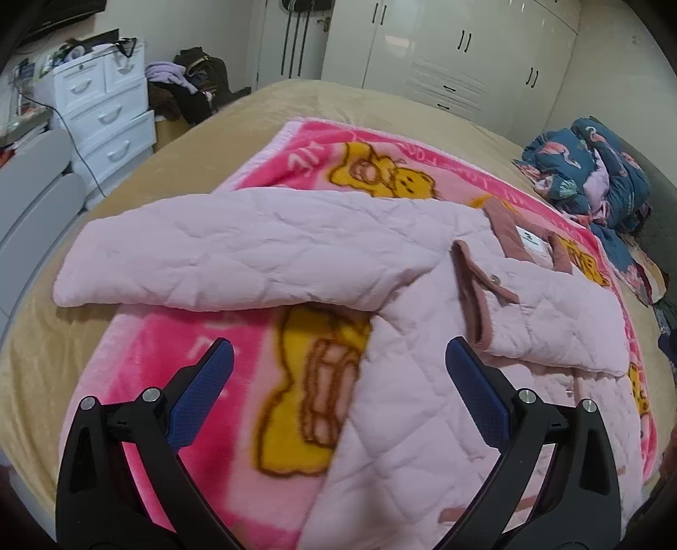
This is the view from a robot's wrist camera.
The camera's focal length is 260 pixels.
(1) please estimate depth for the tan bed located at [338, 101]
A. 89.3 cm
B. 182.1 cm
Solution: A
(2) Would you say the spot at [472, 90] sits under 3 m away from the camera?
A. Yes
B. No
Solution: A
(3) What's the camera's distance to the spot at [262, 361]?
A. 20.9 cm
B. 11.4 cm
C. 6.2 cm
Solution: A
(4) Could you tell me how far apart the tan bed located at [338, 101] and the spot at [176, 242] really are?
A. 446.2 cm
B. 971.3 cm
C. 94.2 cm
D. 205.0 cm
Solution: C
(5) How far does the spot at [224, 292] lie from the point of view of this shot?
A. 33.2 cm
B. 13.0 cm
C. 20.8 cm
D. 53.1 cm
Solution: C
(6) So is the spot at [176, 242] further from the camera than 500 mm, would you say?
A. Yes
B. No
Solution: B
